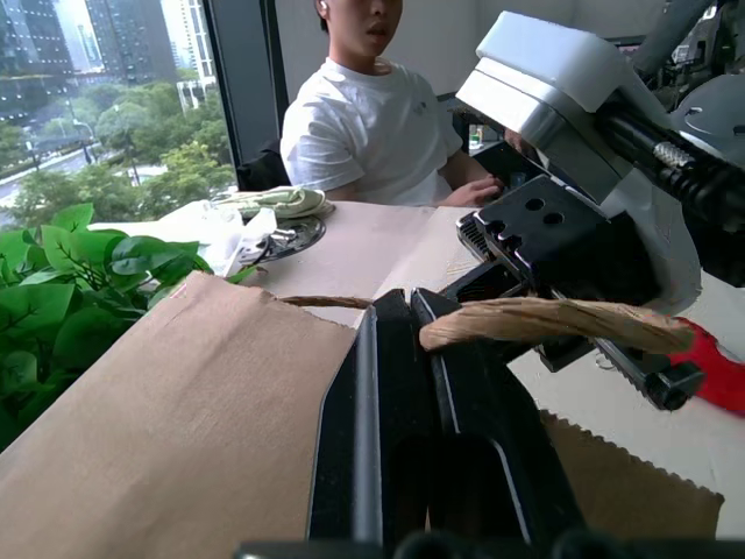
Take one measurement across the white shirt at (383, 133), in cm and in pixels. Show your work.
Actual size ≈ 36.7 cm
Endpoints: (286, 112), (458, 150)
Size in pixels = √((458 - 286)² + (150 - 112)²) = 176 px
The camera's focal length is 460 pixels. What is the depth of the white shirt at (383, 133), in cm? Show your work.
Distance = focal length × actual size / size in pixels = 460 × 36.7 / 176 = 95.9 cm
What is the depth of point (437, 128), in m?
0.968
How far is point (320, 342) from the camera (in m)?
0.122
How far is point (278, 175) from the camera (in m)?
0.913
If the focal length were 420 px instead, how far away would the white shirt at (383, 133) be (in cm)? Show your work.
Distance = focal length × actual size / size in pixels = 420 × 36.7 / 176 = 87.6 cm
